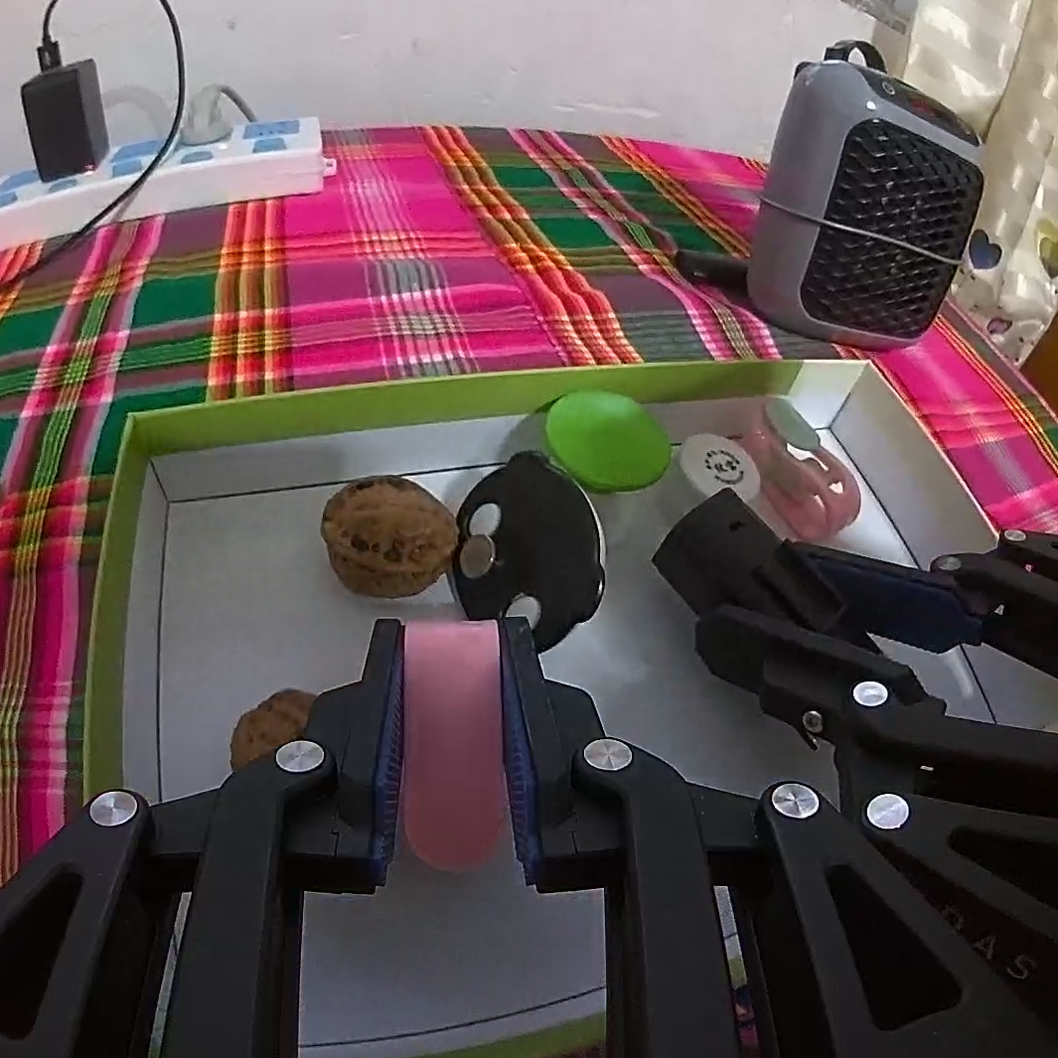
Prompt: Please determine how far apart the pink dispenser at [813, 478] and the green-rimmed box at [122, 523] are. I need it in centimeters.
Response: approximately 18.7cm

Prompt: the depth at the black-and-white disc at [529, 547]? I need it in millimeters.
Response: approximately 137mm

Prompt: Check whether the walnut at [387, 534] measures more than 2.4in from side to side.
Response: no

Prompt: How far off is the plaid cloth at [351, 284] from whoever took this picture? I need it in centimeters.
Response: approximately 24.1cm

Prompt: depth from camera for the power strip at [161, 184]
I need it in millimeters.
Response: approximately 275mm

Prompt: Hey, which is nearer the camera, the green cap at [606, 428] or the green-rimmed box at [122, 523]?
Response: the green-rimmed box

